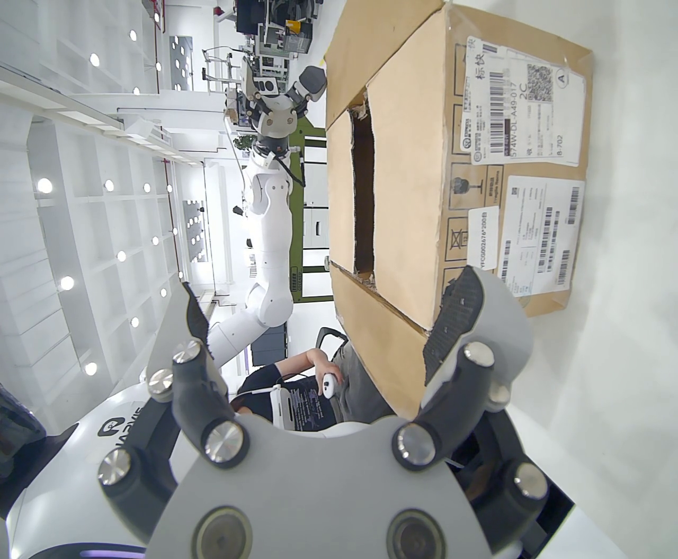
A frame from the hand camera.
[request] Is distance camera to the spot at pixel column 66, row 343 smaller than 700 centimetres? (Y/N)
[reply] Y
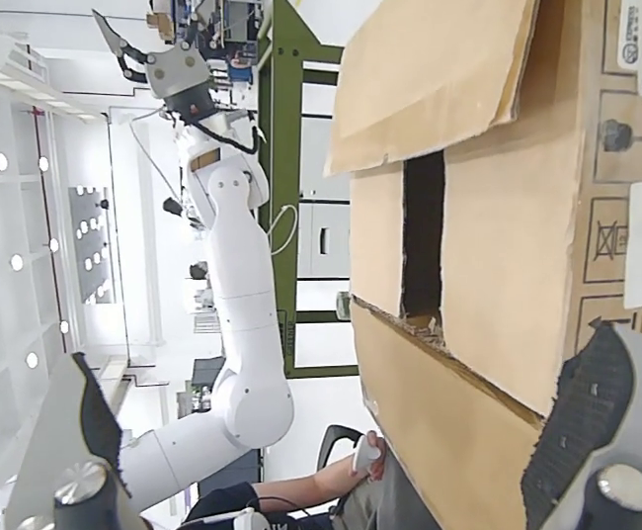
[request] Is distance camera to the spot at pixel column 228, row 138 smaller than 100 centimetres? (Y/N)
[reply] Y
